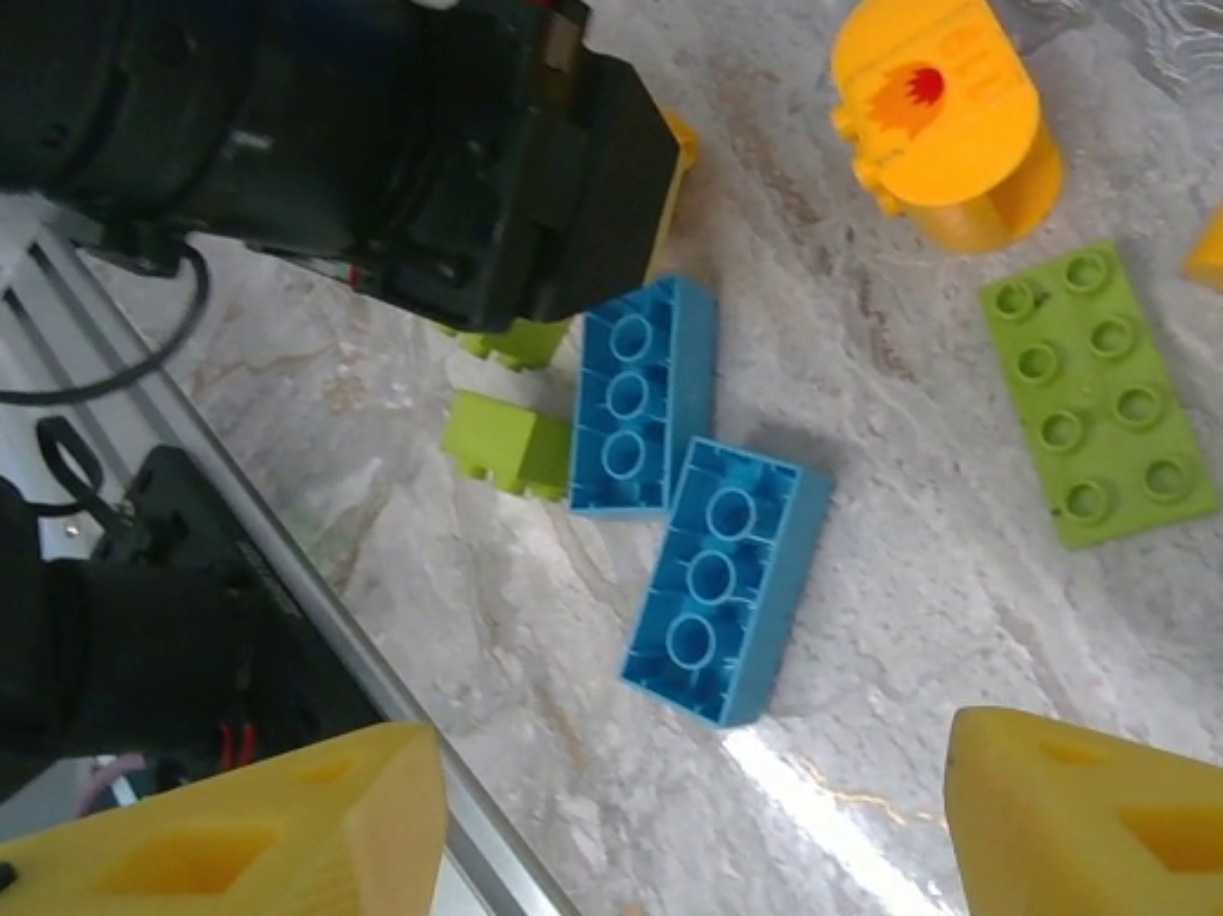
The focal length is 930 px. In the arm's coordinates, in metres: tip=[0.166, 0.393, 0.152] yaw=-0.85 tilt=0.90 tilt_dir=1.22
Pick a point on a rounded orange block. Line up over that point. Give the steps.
Rounded orange block: pixel (940, 114)
Spot straight below the gripper: (1007, 728)
Offset right in the image ≈ 0.010 m (as if seen from straight overhead; perspective puts the point's pixel left of the landing spot)
Offset up in the image ≈ 0.131 m
Image right, in the arm's axes = (cos(yaw), sin(yaw)) = (cos(-0.85), sin(-0.85)) = (0.660, -0.751)
Image up, in the arm's axes = (-sin(yaw), cos(yaw)) = (0.751, 0.660)
Move = offset right · image right + offset up · image up = 0.010 · (0.660, -0.751) + 0.131 · (0.751, 0.660) = (0.105, 0.079) m
New position = tip + move = (0.166, 0.393) + (0.105, 0.079) = (0.271, 0.472) m
Distance to move = √(0.105² + 0.079²) = 0.131 m
Lined up before moving (within 0.02 m)? 0.131 ≥ 0.02, so no
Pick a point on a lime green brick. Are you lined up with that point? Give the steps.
Lime green brick: pixel (530, 343)
Spot straight below the gripper: (1007, 728)
Offset right in the image ≈ -0.124 m
Offset up in the image ≈ 0.113 m
Image right, in the arm's axes = (cos(yaw), sin(yaw)) = (cos(-0.85), sin(-0.85)) = (0.660, -0.751)
Image up, in the arm's axes = (-sin(yaw), cos(yaw)) = (0.751, 0.660)
Move = offset right · image right + offset up · image up = -0.124 · (0.660, -0.751) + 0.113 · (0.751, 0.660) = (0.003, 0.168) m
New position = tip + move = (0.166, 0.393) + (0.003, 0.168) = (0.169, 0.561) m
Distance to move = √(0.003² + 0.168²) = 0.168 m
Lined up (within 0.02 m)? 0.168 ≥ 0.02, so no
